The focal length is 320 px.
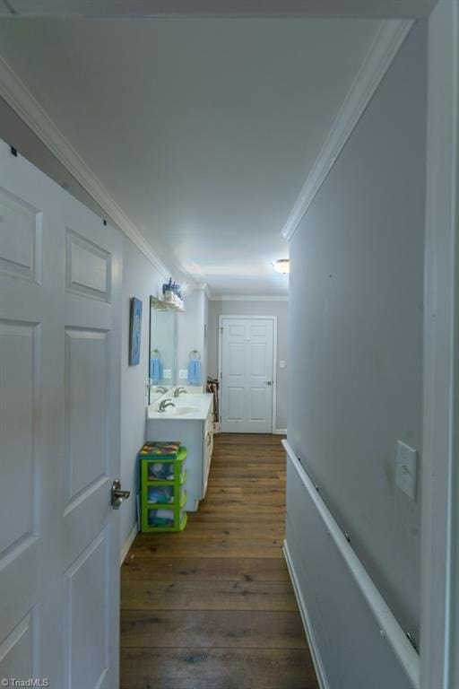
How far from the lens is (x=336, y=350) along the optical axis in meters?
1.26

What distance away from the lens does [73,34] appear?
0.86m

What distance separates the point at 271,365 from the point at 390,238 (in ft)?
15.4

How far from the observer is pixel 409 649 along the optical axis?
0.71m

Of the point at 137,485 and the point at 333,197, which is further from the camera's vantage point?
the point at 137,485

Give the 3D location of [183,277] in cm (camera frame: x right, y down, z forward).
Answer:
(-58, -84, 405)

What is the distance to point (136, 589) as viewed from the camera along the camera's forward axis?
6.46 feet

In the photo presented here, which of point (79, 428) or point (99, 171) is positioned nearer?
point (79, 428)

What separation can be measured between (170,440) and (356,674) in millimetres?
2093

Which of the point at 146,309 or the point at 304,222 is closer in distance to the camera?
the point at 304,222

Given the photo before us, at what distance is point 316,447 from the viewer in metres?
1.56

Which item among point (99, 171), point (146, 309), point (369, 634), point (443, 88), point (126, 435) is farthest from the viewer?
point (146, 309)

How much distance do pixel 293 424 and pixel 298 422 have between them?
0.49ft

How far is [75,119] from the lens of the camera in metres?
1.18

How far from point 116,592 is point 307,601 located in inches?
39.5

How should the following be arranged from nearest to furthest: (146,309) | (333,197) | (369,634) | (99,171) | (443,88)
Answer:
(443,88)
(369,634)
(333,197)
(99,171)
(146,309)

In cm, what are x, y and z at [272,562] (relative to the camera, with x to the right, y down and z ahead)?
(30, 152, 224)

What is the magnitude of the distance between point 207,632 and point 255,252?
8.57 ft

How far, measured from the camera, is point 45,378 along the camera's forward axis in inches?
35.9

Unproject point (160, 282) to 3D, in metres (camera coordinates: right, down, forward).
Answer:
(-0.73, -0.66, 3.36)

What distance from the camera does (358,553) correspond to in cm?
103

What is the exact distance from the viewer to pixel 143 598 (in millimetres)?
1898

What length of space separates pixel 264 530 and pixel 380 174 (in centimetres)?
264
